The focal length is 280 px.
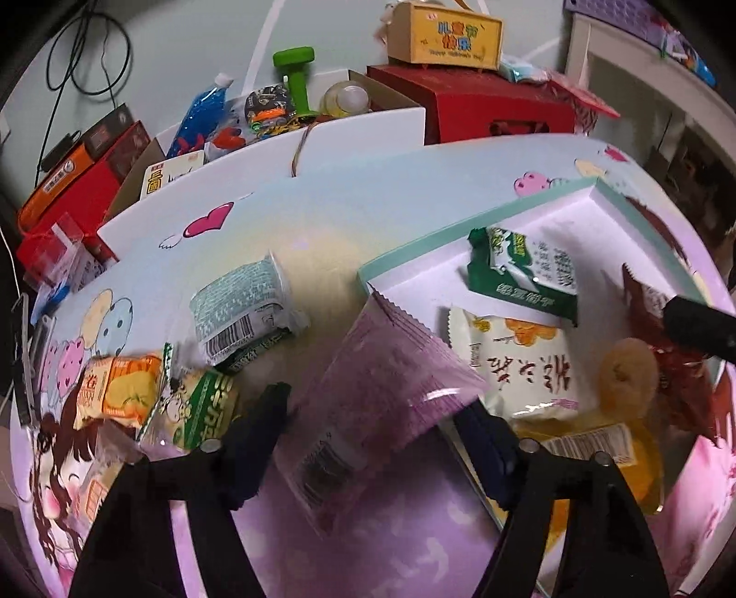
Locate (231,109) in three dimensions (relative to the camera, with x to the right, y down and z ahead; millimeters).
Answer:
(-246, -377, 366)

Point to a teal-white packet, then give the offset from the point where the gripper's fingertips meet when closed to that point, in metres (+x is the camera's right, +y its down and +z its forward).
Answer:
(243, 308), offset (-0.069, -0.039, 0.017)

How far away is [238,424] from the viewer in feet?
0.27

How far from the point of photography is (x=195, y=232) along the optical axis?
0.736 ft

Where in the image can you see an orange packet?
[120, 386]

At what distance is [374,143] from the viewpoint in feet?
0.87

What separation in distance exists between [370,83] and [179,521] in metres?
0.57

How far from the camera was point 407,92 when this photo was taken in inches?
12.65

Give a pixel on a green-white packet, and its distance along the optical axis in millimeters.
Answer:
[202,409], 122 millimeters

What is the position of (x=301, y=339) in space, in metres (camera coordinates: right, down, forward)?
(-0.039, 0.014, 0.166)

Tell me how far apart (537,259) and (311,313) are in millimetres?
147

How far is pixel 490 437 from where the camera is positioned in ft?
0.25

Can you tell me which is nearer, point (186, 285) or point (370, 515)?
point (370, 515)

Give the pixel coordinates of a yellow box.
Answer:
(451, 36)

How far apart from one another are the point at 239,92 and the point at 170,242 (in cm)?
38.4

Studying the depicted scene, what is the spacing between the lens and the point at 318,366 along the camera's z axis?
15.7cm

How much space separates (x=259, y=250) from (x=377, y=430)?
0.17m

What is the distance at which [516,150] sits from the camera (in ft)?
0.88

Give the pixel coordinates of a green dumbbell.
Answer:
(294,69)

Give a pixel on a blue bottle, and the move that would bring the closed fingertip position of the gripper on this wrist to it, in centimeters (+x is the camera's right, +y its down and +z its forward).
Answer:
(202, 110), offset (-27.2, -37.7, 18.3)

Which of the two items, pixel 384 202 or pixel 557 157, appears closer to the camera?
pixel 384 202

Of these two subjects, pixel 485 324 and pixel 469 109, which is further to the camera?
pixel 469 109

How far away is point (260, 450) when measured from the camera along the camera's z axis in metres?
0.08
